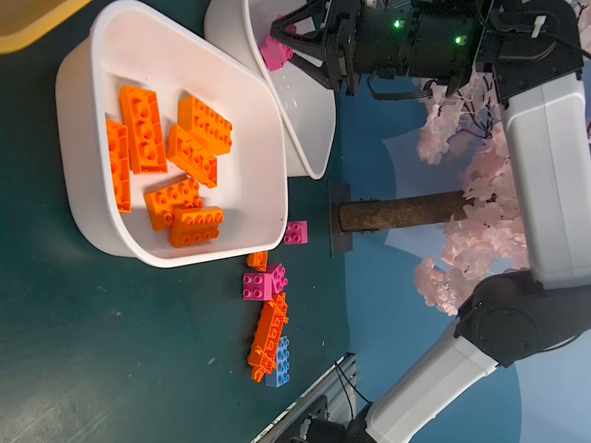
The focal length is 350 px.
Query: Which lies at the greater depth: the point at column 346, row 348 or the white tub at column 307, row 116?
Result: The point at column 346, row 348.
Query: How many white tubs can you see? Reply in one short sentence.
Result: I can see two white tubs.
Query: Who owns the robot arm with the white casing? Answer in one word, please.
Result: Unknown
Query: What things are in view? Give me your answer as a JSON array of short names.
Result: ["white tubs", "orange bricks", "pink bricks", "blue brick", "robot arm", "black gripper", "pink blossoms", "dark green table"]
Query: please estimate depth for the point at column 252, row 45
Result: 36.4 cm.
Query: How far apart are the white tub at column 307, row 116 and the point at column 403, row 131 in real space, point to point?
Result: 31.9 cm.
